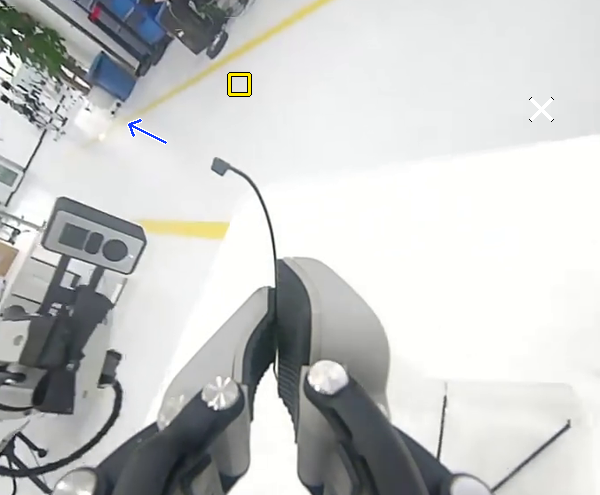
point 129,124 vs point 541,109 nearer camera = Point 541,109
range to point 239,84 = 292 centimetres
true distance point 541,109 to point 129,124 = 454 centimetres
